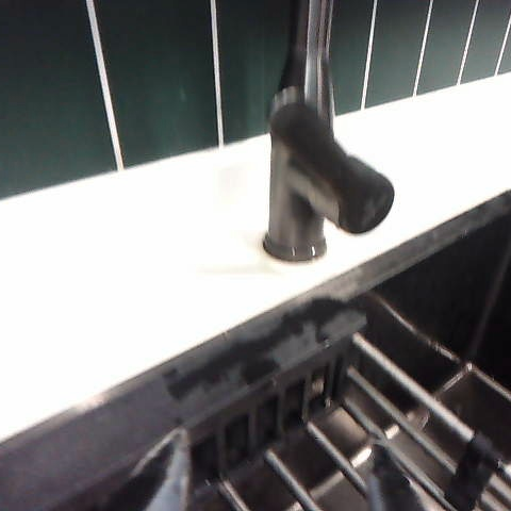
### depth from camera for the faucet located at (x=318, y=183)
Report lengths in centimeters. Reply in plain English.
The camera is 26.9 cm from the faucet located at (x=318, y=183).

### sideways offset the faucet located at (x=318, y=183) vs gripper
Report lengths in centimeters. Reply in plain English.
Best guess: 0.4 cm to the right.

